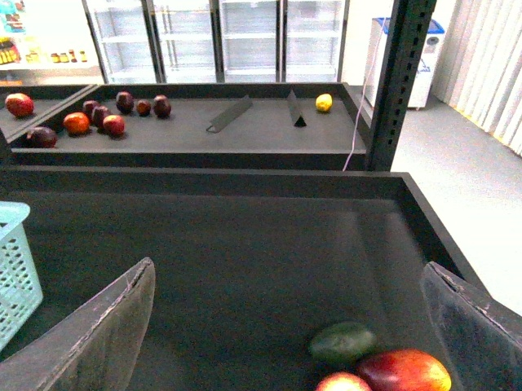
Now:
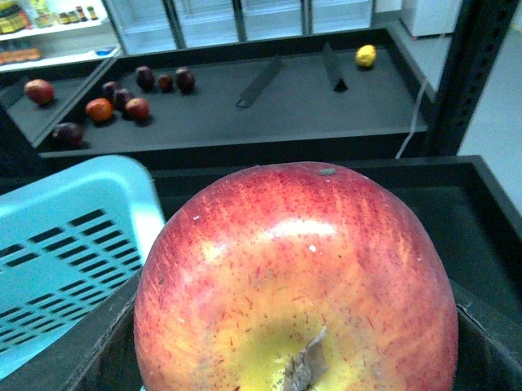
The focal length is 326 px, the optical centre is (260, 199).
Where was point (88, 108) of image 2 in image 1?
[66, 120]
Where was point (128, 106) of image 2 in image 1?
[105, 120]
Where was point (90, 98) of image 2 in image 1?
[69, 112]
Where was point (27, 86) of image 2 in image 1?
[8, 98]
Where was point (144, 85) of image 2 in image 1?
[123, 108]
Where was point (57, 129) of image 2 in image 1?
[32, 131]
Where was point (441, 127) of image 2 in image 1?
[376, 146]
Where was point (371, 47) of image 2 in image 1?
[328, 95]
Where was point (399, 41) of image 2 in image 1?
[352, 94]
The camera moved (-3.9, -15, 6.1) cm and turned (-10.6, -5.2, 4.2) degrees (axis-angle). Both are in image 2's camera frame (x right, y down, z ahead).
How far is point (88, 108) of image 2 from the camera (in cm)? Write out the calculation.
Same point in image 1: (66, 120)
Lens distortion: small
Without the rotation = (66, 120) rotated by (10.6, 5.2, -4.2) degrees = (87, 72)
Parallax in y = 72 - 108 = -36 px
Pixels from centre = 72 - 199 = -127 px
Depth = (focal length * move down - pixels from centre * move ahead) / parallax = (326 * (-15) - (-127) * 6.1) / (-36) = (-4890 - (-774.7)) / (-36) = -4115.3 / (-36) = 114.3 cm
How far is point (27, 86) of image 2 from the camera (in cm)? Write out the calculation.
Same point in image 1: (8, 98)
Lens distortion: small
Without the rotation = (8, 98) rotated by (10.6, 5.2, -4.2) degrees = (28, 55)
Parallax in y = 55 - 86 = -31 px
Pixels from centre = 55 - 199 = -144 px
Depth = (focal length * move down - pixels from centre * move ahead) / parallax = (326 * (-15) - (-144) * 6.1) / (-31) = (-4890 - (-878.4)) / (-31) = -4011.6 / (-31) = 129.4 cm
